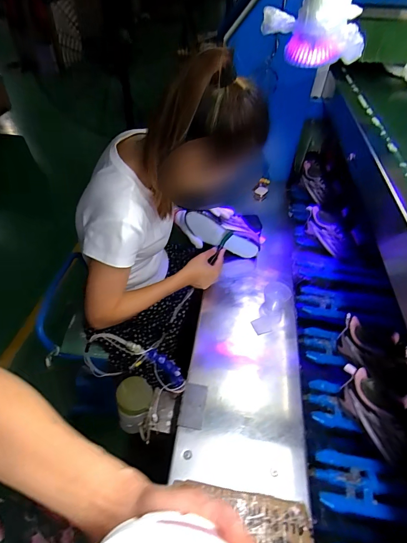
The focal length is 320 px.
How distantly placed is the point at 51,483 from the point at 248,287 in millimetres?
622

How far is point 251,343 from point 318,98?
0.721 metres

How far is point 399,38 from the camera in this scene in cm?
77.3

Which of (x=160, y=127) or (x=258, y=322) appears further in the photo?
(x=258, y=322)

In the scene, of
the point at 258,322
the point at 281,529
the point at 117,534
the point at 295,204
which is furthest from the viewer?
the point at 295,204

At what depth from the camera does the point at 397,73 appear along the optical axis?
83.5cm

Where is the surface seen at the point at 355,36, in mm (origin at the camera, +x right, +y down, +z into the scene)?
(221, -343, 470)

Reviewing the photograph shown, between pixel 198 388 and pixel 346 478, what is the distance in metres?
0.301

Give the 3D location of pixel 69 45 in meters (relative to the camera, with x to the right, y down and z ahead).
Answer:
(-0.510, -0.859, 1.192)

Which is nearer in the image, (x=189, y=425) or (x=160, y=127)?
(x=160, y=127)

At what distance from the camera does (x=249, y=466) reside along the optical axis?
57.1 centimetres

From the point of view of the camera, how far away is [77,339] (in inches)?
37.67

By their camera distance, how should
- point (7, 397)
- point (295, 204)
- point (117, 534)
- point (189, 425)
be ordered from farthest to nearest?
point (295, 204)
point (189, 425)
point (7, 397)
point (117, 534)

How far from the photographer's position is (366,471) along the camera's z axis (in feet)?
1.954

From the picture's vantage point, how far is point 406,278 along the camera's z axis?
799 millimetres

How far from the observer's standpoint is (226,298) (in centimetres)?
82.0

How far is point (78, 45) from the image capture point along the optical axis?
1.201 metres

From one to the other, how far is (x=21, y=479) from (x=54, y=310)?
1.393m

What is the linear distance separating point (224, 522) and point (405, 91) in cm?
98.2

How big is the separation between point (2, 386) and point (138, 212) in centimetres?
38.2

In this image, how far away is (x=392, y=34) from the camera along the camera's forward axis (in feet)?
2.501

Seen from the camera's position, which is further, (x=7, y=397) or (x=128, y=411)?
(x=128, y=411)

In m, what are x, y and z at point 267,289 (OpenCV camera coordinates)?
(0.159, 0.045, 0.812)
